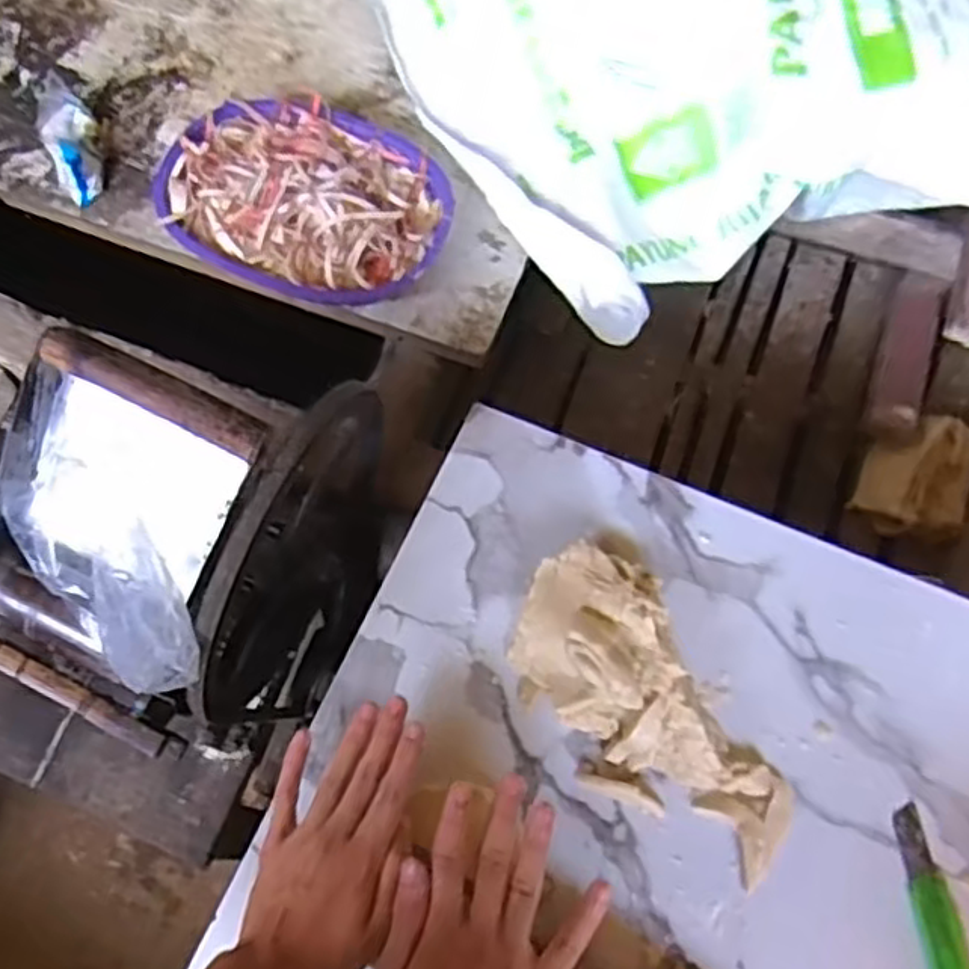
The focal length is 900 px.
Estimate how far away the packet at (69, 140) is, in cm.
99.9
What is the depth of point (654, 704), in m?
0.555
